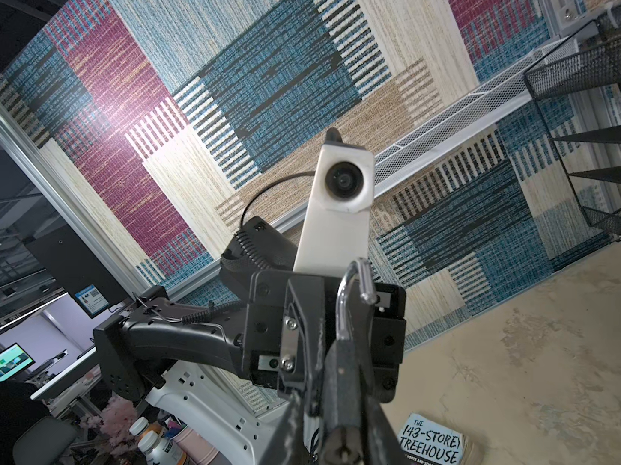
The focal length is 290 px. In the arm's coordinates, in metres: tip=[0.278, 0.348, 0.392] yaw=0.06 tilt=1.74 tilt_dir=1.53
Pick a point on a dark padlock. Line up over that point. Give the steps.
Dark padlock: at (343, 390)
Spot straight below the gripper: (330, 418)
Offset right in the picture: about 0.011 m
Offset up in the picture: about -0.005 m, after correcting for the viewing angle (in raw pixels, the point is above the landing spot)
Picture right, in the arm's axes = (cos(yaw), sin(yaw)) = (cos(0.06), sin(0.06)) = (0.998, 0.060)
Picture up, in the arm's axes = (-sin(yaw), cos(yaw)) = (-0.060, 0.998)
Move = offset right * picture right + offset up * picture up = 0.011 * (0.998, 0.060) + (-0.005) * (-0.060, 0.998) = (0.011, -0.004) m
Goal = tip + move = (0.278, 0.348) + (0.011, -0.004) = (0.289, 0.344) m
Distance to move = sqrt(0.011^2 + (-0.004)^2) = 0.012 m
Already lined up (within 0.02 m)? 0.012 < 0.02, so yes
